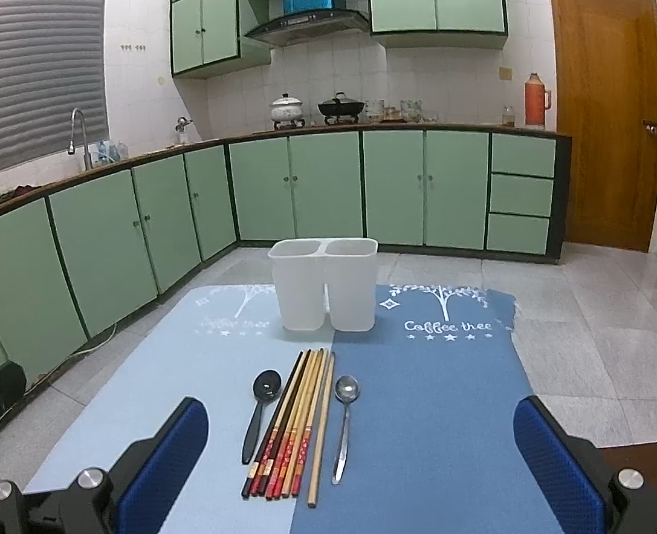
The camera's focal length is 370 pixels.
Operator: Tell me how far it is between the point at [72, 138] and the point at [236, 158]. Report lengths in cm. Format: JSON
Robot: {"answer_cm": 114.2}
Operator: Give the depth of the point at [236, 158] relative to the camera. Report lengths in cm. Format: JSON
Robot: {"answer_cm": 240.1}
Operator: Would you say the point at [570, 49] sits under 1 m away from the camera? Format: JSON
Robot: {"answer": false}
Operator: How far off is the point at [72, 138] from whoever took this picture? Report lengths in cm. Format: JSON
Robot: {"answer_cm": 151.7}
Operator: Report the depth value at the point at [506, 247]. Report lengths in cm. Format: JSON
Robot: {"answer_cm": 200.3}
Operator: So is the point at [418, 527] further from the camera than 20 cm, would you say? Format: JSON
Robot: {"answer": true}
